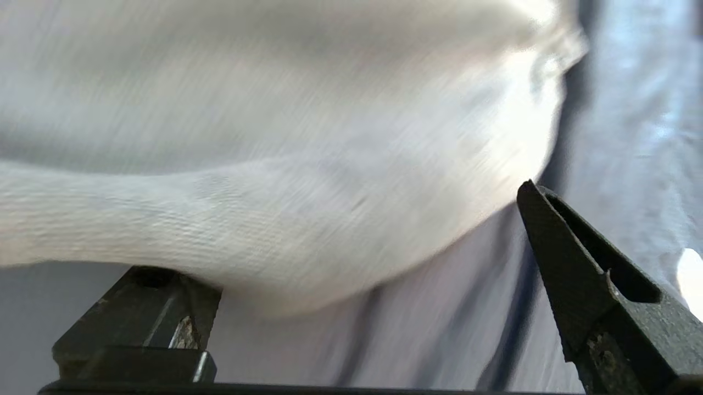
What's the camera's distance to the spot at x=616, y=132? 31.1 cm.
